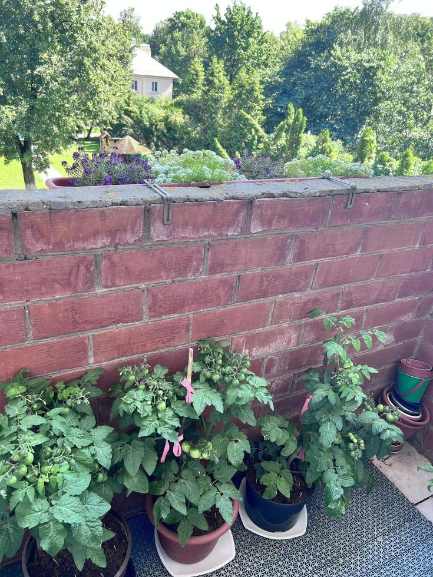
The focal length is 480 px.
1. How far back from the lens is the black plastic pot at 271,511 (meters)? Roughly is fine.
about 1.3 meters
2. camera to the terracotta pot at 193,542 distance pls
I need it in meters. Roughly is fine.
about 1.2 meters
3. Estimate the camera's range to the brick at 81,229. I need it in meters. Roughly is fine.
about 1.0 meters
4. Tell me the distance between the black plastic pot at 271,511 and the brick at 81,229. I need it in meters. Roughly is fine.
about 0.9 meters
